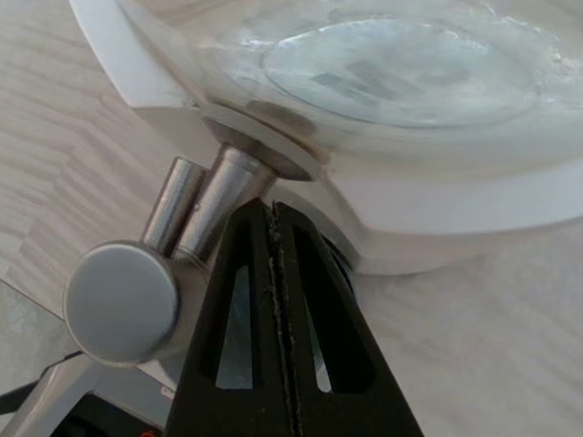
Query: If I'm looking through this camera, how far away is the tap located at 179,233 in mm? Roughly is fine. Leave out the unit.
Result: 126
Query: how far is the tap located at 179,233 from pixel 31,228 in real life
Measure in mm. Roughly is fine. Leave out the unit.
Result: 309
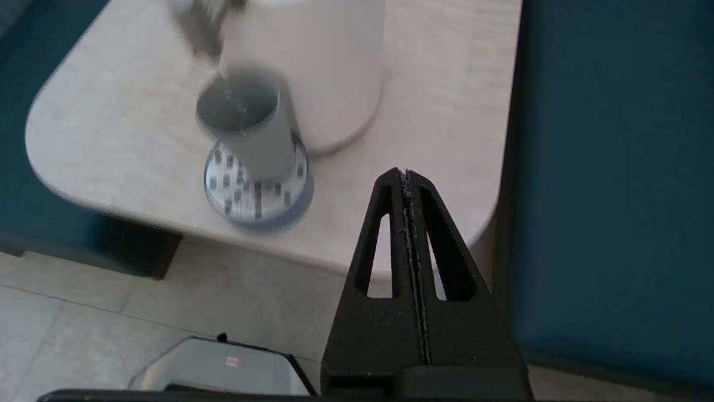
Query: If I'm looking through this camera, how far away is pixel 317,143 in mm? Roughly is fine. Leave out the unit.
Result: 471
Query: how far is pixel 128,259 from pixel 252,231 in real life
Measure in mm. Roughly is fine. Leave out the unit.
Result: 700
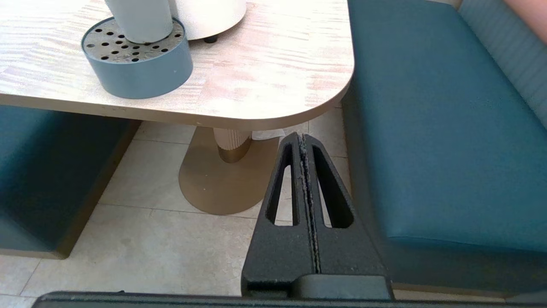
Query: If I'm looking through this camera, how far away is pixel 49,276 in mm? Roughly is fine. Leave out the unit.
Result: 907
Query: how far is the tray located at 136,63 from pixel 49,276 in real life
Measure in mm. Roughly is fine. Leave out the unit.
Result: 995
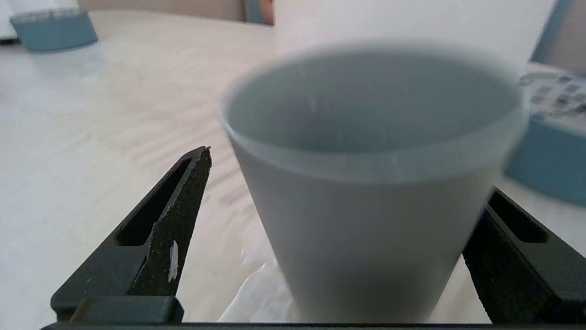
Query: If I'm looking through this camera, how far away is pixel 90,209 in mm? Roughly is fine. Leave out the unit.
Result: 225
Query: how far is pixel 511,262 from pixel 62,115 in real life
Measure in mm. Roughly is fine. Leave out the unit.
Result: 434
